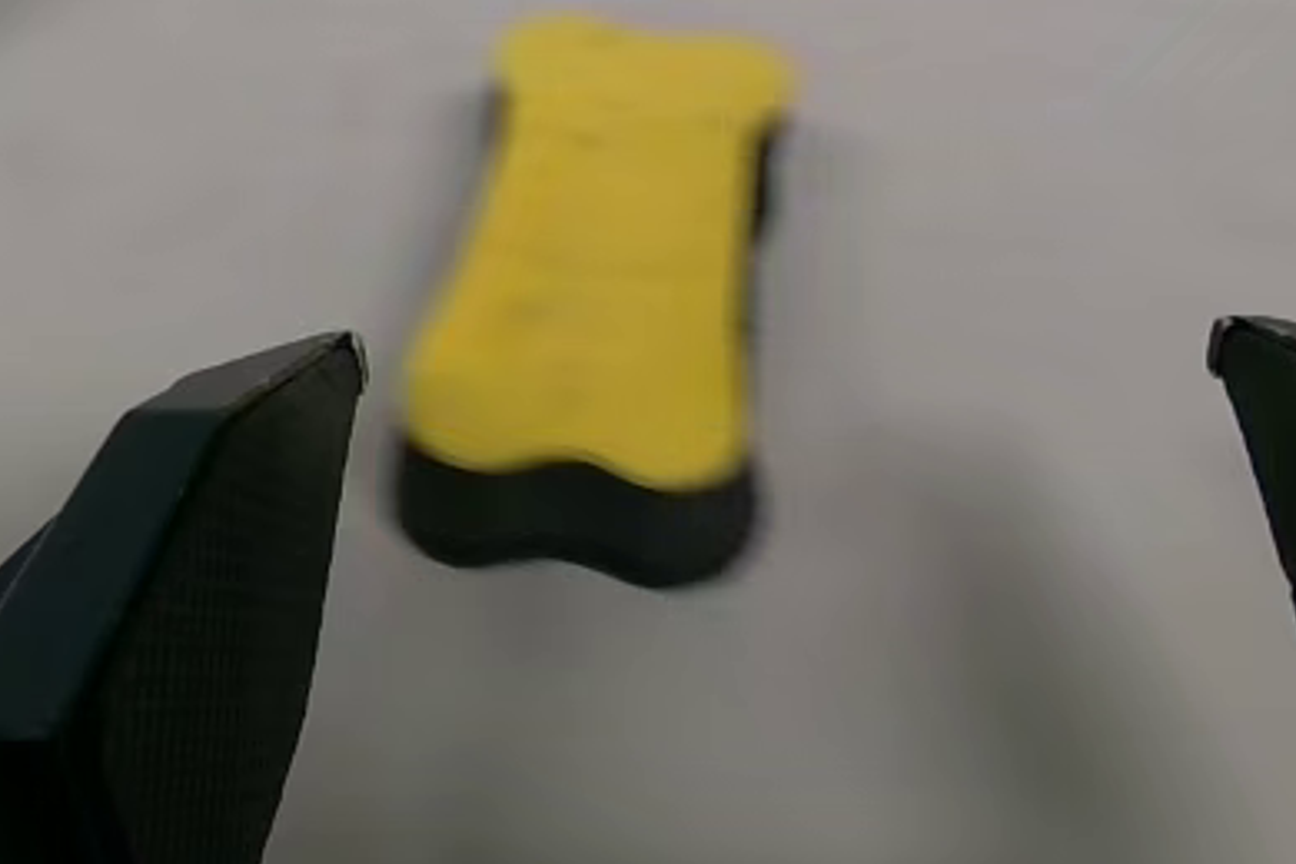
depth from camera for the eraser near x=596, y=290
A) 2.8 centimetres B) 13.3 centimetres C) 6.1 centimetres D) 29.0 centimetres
B
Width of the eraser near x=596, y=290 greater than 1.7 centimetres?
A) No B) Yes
B
